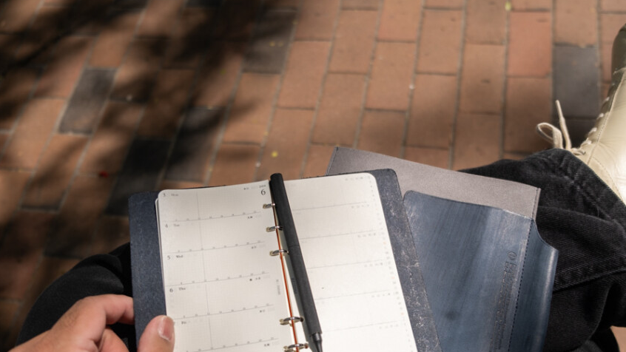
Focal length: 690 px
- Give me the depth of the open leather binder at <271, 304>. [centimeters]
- ~49.1 centimeters
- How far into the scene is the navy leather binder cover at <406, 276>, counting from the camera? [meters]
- ~0.516 meters
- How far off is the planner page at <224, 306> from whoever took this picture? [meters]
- ~0.493 meters
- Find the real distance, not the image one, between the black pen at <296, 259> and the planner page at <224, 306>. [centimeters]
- ~6.0 centimeters
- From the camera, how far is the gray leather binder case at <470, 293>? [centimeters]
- ~54.2 centimeters
